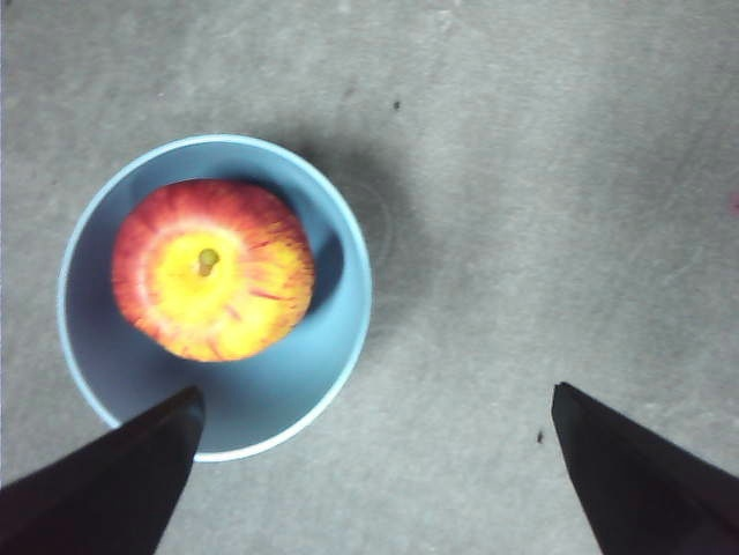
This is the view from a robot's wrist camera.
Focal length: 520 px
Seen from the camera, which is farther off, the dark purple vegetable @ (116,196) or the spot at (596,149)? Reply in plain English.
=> I can't tell, because I don't see any dark purple vegetable.
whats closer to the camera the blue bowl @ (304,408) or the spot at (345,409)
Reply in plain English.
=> The nearer one is the blue bowl @ (304,408).
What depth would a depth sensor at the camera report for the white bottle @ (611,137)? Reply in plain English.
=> There isn't a white bottle in this view.
